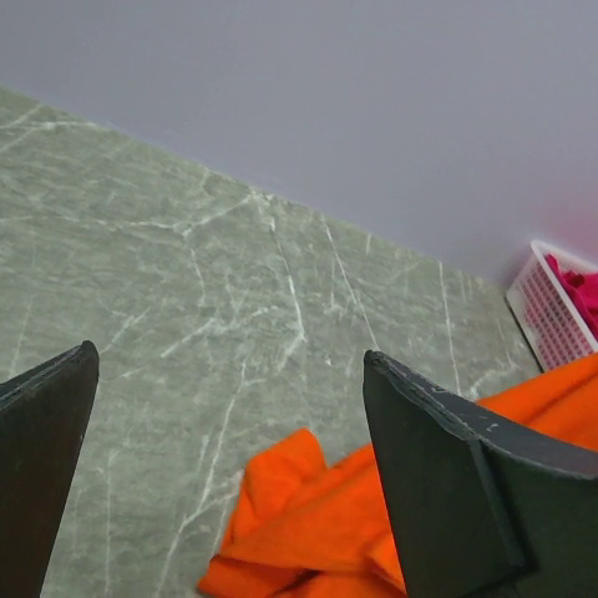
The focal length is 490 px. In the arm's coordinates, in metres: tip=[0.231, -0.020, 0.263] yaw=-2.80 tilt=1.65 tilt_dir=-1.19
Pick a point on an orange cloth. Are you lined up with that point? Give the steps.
Orange cloth: at (272, 557)
Spot straight below the gripper: (64, 577)
Error right in the picture ≈ 0.126 m
Error up in the picture ≈ 0.017 m
Picture right, in the arm's axes = (cos(yaw), sin(yaw)) = (cos(-2.80), sin(-2.80)) = (-0.942, -0.335)
Picture up, in the arm's axes = (-sin(yaw), cos(yaw)) = (0.335, -0.942)
Move = error right * picture right + error up * picture up = 0.126 * (-0.942, -0.335) + 0.017 * (0.335, -0.942) = (-0.113, -0.058) m
New position = tip + move = (0.231, -0.020) + (-0.113, -0.058) = (0.118, -0.078) m
Length of the move = sqrt((-0.113)^2 + (-0.058)^2) = 0.127 m
Lined up (within 0.02 m)? 0.127 >= 0.02, so no
